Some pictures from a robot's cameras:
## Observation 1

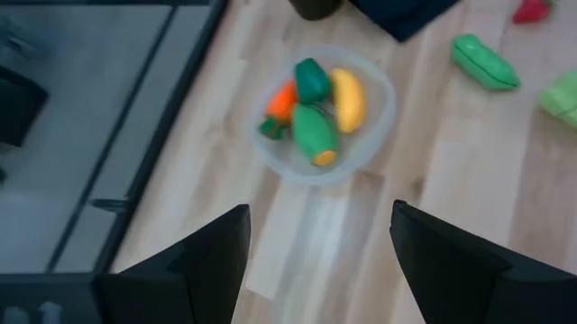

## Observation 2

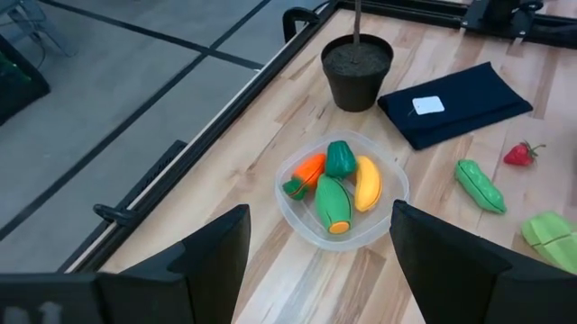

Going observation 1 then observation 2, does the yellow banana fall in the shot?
Yes
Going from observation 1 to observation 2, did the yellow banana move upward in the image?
No
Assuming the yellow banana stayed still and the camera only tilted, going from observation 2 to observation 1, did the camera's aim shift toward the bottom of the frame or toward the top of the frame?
Toward the bottom of the frame
